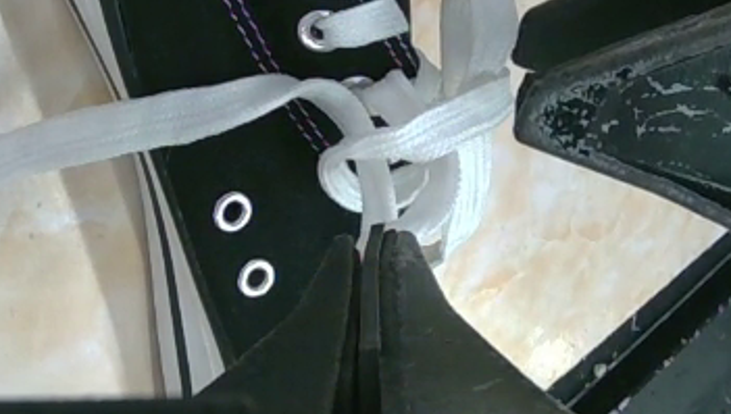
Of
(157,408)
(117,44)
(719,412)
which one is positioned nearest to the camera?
(157,408)

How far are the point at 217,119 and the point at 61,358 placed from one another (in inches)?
2.90

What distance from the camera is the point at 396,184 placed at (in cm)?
18.3

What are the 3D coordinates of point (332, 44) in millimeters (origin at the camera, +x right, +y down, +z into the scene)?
(-7, -33, 181)

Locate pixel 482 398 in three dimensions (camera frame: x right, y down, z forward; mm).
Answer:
(11, 17, 84)

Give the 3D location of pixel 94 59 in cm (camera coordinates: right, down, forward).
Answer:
(-5.7, -3.1, 19.0)

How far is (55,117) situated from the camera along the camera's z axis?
0.633 feet

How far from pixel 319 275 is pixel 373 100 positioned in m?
0.069

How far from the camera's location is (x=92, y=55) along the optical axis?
188 mm

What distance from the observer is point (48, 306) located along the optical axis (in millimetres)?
204

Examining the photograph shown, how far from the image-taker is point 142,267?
0.219m

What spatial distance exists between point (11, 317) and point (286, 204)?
65 millimetres

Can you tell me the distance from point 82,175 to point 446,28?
0.285 feet

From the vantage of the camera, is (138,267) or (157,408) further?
(138,267)

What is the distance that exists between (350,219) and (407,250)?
0.070 m

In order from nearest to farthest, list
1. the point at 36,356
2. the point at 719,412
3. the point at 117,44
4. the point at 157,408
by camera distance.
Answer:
the point at 157,408, the point at 117,44, the point at 36,356, the point at 719,412

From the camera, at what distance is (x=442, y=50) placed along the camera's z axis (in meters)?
0.186

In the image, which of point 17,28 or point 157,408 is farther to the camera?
point 17,28

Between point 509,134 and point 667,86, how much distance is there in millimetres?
156

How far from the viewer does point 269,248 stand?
7.87 inches

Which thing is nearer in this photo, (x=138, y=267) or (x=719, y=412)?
(x=138, y=267)

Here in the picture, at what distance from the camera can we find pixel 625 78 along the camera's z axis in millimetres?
150

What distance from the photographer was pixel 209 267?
194 millimetres
